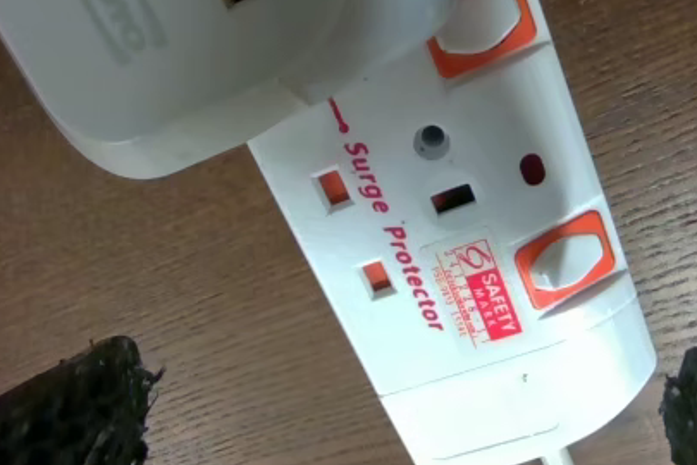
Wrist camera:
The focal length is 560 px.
Work out whether, in its camera frame, the gripper shifts up or down to point straight at the bulky white adapter at [289, 35]. Answer: up
does the gripper need to shift left to line up with the bulky white adapter at [289, 35] Answer: Yes.
